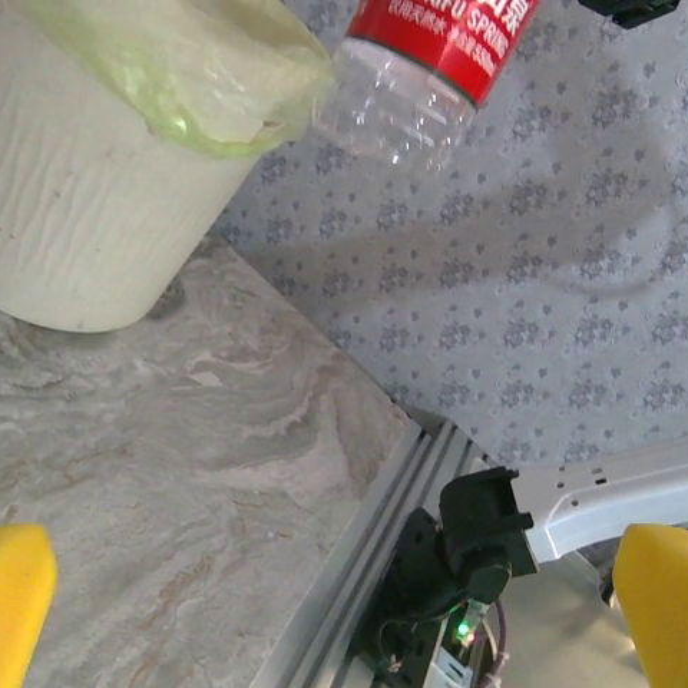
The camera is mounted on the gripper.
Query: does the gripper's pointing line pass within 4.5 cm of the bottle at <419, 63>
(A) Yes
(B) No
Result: (B) No
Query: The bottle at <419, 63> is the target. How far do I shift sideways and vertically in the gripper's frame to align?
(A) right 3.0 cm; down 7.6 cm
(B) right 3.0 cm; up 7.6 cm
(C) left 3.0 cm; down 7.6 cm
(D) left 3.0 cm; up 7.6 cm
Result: (B) right 3.0 cm; up 7.6 cm
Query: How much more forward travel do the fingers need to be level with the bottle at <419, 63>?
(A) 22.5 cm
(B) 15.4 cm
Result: (B) 15.4 cm
